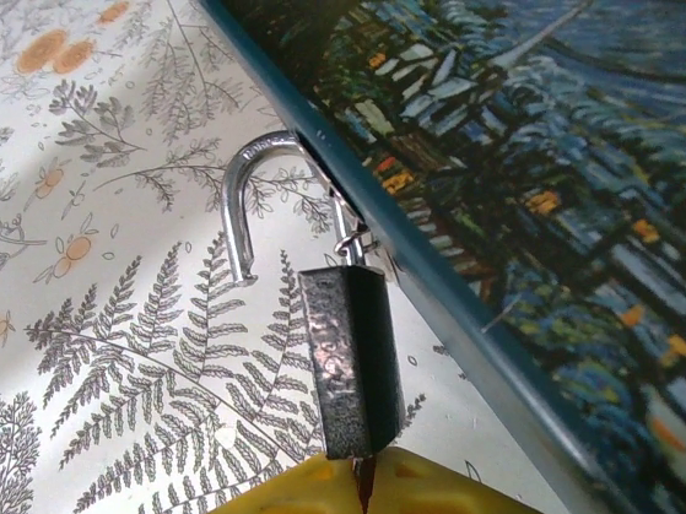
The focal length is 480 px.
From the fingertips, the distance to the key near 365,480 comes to 0.6 inches.
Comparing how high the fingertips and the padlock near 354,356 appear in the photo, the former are lower.
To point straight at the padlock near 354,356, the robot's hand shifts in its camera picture up.
